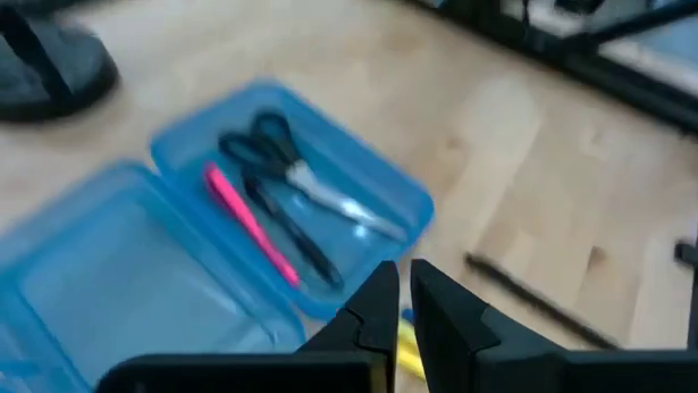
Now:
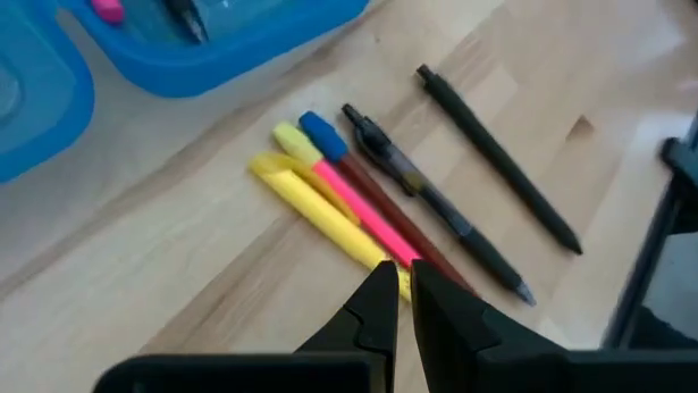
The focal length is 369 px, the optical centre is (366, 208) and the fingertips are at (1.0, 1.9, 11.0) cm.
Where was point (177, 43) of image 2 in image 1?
[328, 289]
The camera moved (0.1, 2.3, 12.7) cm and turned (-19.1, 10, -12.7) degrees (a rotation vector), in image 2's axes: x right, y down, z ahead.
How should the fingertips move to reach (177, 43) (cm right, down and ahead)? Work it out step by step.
Same point in image 1: (328, 289)
Lens distortion: small
Without the rotation = (328, 289) rotated by (19.1, -10, 12.7) degrees = (258, 148)
Parallax in y = 148 − 43 = 105 px
Pixels from centre = 148 − 208 = -60 px
Depth = (focal length × move down − pixels from centre × move ahead) / parallax = (369 × 2.3 − (-60) × 12.7) / 105 = (848.7 − (-762)) / 105 = 1610.7 / 105 = 15.3 cm
Right of the camera = (x − centre x) × depth / focal length = (177 − 366) × 15.3 / 369 = -7.8 cm
Down from the camera = (y − centre y) × depth / focal length = (43 − 208) × 15.3 / 369 = -6.8 cm
Offset = (right, down, depth) − fingertips = (-7.8, -6.8, 15.3) − (1.0, 1.9, 11.0) = (-8.8, -8.7, 4.3) cm
Between the fingers? no
